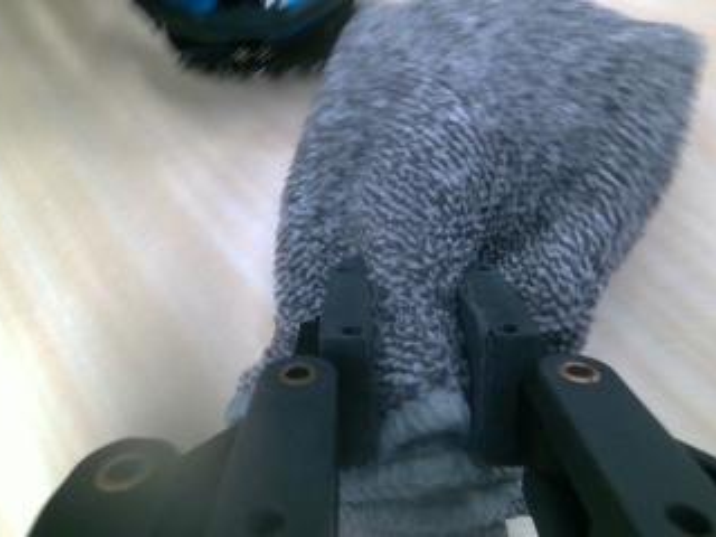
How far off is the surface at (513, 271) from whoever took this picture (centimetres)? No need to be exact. 8 cm.
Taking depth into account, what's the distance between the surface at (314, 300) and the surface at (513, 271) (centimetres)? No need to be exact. 4 cm.
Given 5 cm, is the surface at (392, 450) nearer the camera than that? Nope.
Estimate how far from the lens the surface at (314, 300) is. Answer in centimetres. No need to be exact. 9 cm.
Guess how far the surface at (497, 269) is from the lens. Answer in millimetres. 81 mm.
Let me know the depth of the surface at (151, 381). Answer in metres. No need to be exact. 0.13 m.
